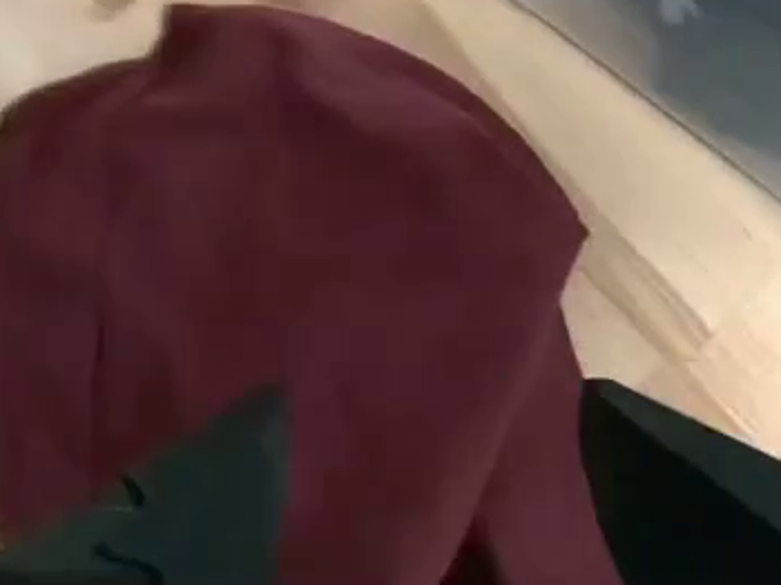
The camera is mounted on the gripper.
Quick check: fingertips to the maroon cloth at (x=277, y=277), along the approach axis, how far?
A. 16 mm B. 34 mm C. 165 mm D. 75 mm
D. 75 mm

